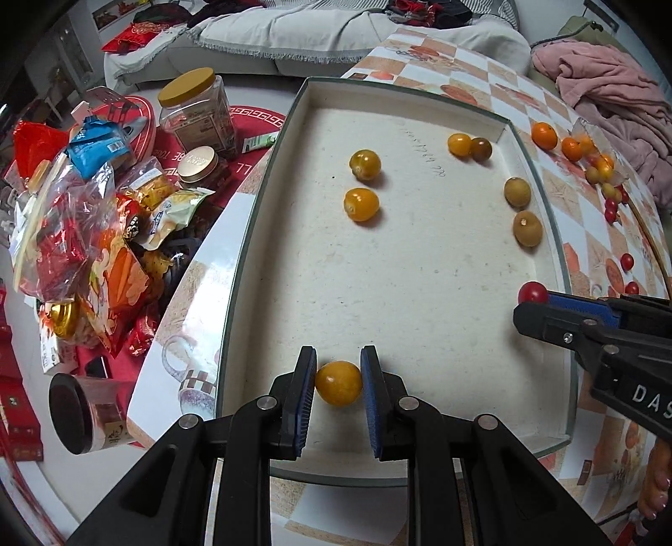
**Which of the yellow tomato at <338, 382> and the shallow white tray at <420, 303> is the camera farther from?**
shallow white tray

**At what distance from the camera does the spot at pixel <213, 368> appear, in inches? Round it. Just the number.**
5

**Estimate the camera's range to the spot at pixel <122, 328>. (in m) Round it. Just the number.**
0.26

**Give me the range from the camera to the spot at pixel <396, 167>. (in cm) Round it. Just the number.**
19

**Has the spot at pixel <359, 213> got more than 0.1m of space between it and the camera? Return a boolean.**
True

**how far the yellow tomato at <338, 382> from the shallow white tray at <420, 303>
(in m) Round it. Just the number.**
0.07

